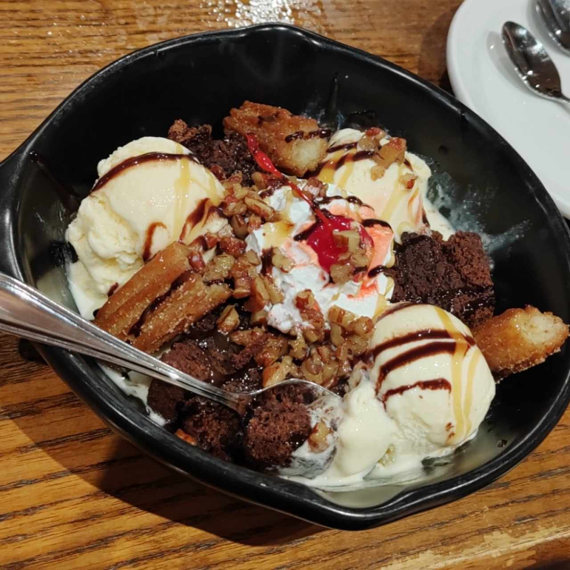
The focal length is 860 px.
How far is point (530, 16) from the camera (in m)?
0.530
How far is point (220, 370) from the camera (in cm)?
36.0
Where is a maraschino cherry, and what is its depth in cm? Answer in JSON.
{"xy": [323, 219], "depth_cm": 37.7}
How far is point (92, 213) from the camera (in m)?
0.367
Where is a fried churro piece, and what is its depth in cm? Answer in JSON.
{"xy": [160, 300], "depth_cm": 35.8}
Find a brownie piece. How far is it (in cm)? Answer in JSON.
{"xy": [445, 274], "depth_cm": 40.5}
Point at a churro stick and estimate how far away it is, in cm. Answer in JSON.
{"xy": [281, 135], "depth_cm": 40.5}
